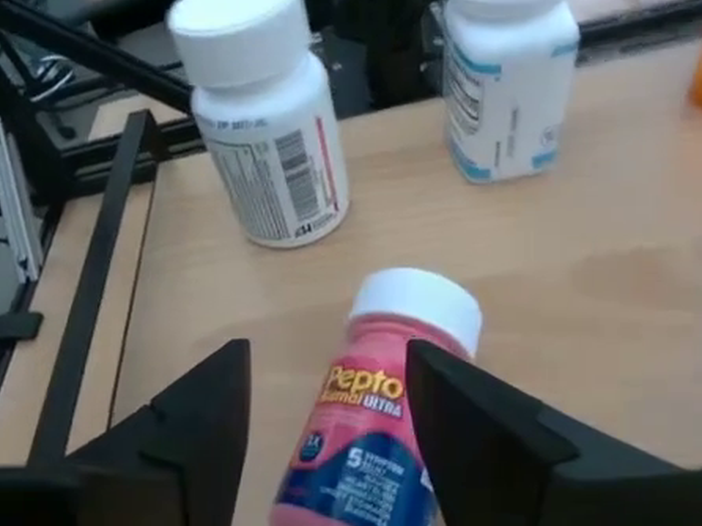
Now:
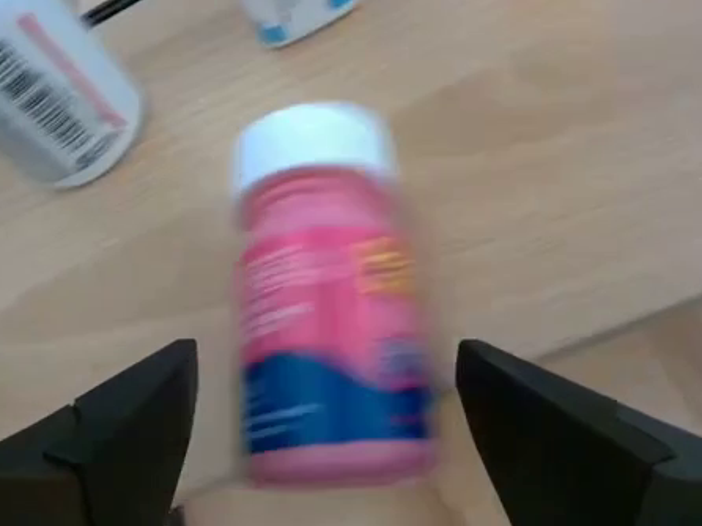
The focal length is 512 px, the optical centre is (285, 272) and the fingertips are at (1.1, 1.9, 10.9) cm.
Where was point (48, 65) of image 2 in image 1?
[317, 153]
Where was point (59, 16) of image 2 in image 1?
[330, 121]
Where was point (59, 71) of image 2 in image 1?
[322, 159]
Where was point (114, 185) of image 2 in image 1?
[314, 256]
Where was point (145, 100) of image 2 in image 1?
[351, 195]
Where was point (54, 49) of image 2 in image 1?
[324, 143]
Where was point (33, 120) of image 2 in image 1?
[289, 189]
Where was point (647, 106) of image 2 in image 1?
out of view
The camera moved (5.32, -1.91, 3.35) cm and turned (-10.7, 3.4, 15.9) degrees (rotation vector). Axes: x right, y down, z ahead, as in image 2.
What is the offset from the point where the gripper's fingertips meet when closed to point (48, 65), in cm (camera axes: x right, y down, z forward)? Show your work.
Match in image 1: (317, 153)
Lens distortion: small
Corrected for the turn = (317, 153) rotated by (10.7, -3.4, -15.9) degrees = (238, 47)
Disparity in x = 238 - 48 = 190 px
Pixels from centre = 238 - 285 = -47 px
Depth = (focal length × move right - pixels from centre × move ahead) / disparity = (512 × 5.32 - (-47) × 3.35) / 190 = (2723.84 - (-157.45)) / 190 = 2881.29 / 190 = 15.2 cm
Right of the camera = (x - centre x) × depth / focal length = (48 - 285) × 15.2 / 512 = -7.0 cm
Down from the camera = (y - centre y) × depth / focal length = (65 - 272) × 15.2 / 512 = -6.1 cm
From the fingertips = (right, down, depth) - fingertips = (-7.0, -6.1, 15.2) - (1.1, 1.9, 10.9) = (-8.1, -8.0, 4.3) cm
Would closing now pinch that exact spot? no
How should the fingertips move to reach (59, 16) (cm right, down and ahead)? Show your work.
Match in image 1: (330, 121)
Lens distortion: small
Corrected for the turn = (330, 121) rotated by (10.7, -3.4, -15.9) degrees = (242, 8)
Disparity in x = 242 - 59 = 183 px
Pixels from centre = 242 - 285 = -43 px
Depth = (focal length × move right - pixels from centre × move ahead) / disparity = (512 × 5.32 - (-43) × 3.35) / 183 = (2723.84 - (-144.05)) / 183 = 2867.89 / 183 = 15.7 cm
Right of the camera ≈ -7.0 cm
Down from the camera ≈ -8.0 cm
From the fingertips = (right, down, depth) - fingertips = (-7.0, -8.0, 15.7) - (1.1, 1.9, 10.9) = (-8.1, -9.9, 4.8) cm
Would closing now pinch that exact spot? no
